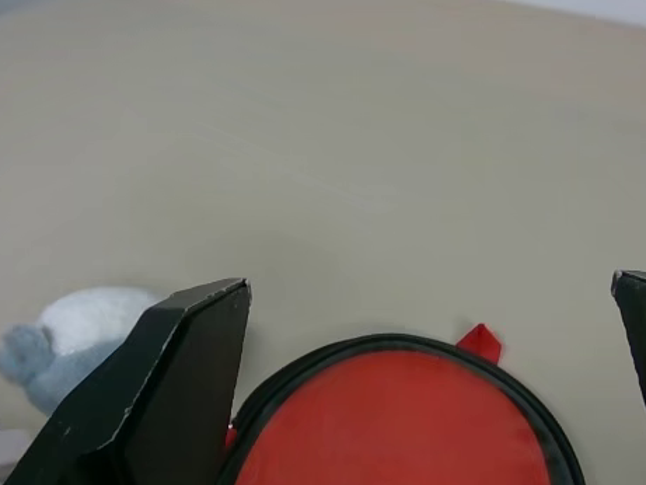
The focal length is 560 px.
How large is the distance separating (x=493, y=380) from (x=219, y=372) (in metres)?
0.20

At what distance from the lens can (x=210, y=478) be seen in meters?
0.08

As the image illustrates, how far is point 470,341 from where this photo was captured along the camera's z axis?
277mm

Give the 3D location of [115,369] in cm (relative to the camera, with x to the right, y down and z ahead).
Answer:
(-2.5, 1.5, 6.8)

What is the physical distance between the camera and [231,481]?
0.24 metres

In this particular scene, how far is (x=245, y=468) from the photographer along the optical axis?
0.789 ft

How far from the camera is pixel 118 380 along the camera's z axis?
0.219 feet

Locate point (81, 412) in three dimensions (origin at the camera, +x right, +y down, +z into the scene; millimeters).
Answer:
(-27, 19, 63)

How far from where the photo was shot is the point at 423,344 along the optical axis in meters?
0.27

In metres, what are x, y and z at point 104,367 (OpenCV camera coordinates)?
(-0.026, 0.015, 0.069)

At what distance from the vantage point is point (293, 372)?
26.8 cm

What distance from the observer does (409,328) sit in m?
0.30

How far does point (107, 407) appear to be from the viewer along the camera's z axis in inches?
2.49
